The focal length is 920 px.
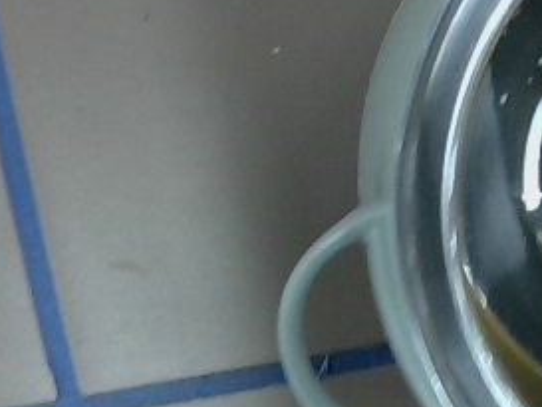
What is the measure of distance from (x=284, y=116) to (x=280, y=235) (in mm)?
48

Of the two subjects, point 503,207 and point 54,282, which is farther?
point 54,282

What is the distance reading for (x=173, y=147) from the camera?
1.215ft

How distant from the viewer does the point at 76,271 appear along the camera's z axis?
38.0cm

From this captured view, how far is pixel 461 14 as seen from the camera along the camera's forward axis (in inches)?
8.96

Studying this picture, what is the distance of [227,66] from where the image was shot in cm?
36.4

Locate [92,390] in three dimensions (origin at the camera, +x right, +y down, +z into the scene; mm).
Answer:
(-72, 75, 387)

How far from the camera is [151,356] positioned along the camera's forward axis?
0.383 meters

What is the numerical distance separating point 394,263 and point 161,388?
0.570ft

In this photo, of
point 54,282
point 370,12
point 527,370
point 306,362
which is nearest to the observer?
point 306,362

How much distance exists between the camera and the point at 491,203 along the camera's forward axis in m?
0.324

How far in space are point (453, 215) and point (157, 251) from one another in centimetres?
16.6

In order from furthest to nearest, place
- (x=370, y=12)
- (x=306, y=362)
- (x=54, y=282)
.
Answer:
(x=54, y=282) → (x=370, y=12) → (x=306, y=362)

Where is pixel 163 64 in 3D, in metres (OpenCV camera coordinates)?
(-0.041, -0.054, 0.366)

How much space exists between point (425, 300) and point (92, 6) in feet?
0.642

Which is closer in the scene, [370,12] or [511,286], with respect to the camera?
[511,286]

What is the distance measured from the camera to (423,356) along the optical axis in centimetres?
24.0

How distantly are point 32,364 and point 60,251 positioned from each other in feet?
0.157

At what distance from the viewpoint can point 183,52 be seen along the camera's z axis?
36.5cm

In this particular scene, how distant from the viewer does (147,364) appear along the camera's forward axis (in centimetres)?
38.4

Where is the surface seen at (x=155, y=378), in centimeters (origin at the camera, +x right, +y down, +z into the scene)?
(-4.6, 7.1, 38.4)

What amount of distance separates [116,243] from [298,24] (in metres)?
0.113
